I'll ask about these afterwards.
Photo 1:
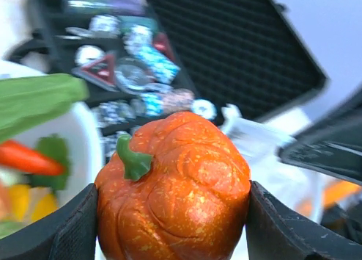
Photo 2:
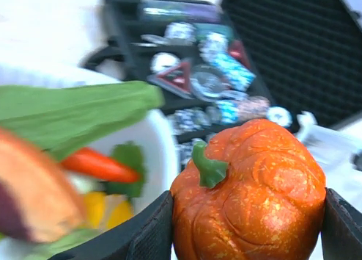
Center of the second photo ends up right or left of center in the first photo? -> Left.
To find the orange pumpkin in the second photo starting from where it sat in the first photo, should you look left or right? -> Right.
